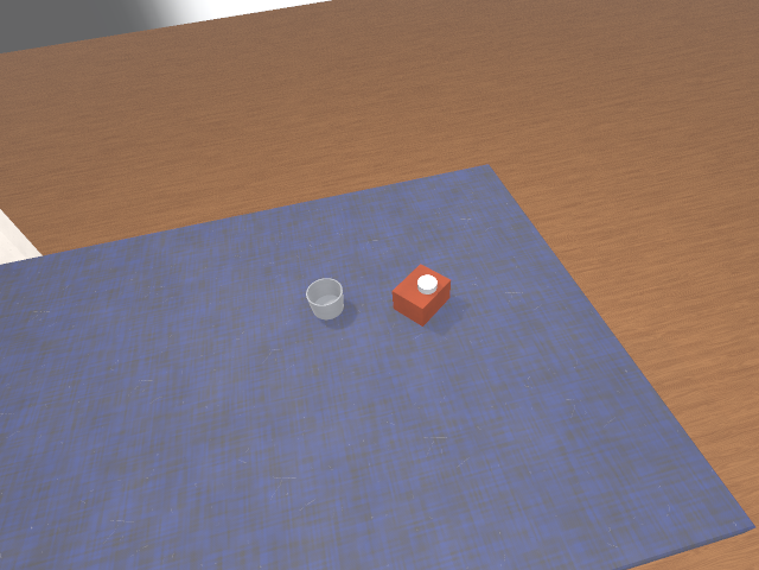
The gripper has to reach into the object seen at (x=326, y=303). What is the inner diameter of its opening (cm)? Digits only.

5.0

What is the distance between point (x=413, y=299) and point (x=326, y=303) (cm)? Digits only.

14.2

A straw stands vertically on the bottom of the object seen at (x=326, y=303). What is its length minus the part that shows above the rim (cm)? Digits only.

3.4

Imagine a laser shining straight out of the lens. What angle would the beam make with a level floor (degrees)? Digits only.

48

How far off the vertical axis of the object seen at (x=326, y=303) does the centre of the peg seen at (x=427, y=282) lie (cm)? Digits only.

15.1

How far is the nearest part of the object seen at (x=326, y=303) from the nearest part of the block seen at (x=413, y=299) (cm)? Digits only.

7.4

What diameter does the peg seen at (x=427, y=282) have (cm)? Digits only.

2.8

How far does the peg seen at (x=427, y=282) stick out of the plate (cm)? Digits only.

1.1

